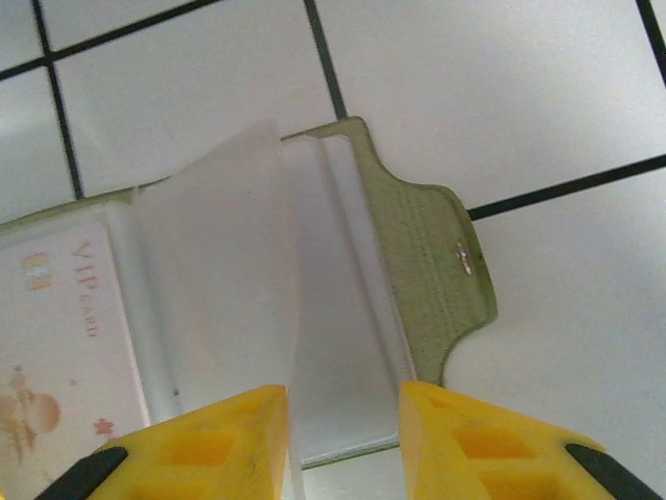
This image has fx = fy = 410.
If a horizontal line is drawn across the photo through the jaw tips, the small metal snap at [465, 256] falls above it.
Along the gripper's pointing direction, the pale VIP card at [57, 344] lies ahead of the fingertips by 43 mm.
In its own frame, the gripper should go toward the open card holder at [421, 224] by 26 mm to the right and 22 mm up.
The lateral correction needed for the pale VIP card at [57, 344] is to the left.
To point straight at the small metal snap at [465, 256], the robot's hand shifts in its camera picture up.
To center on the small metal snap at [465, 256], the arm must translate right.
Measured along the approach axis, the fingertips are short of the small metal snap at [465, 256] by 48 mm.
